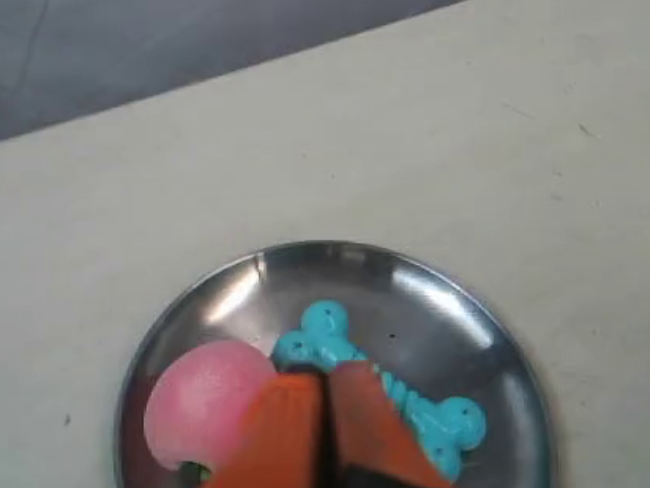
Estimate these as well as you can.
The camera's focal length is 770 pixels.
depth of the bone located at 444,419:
0.469 metres
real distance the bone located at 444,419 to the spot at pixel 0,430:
0.264 metres
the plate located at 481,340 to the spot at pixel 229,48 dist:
0.468 metres
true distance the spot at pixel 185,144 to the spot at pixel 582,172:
0.325 metres
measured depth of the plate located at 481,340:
0.518 metres
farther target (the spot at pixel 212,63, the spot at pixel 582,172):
The spot at pixel 212,63
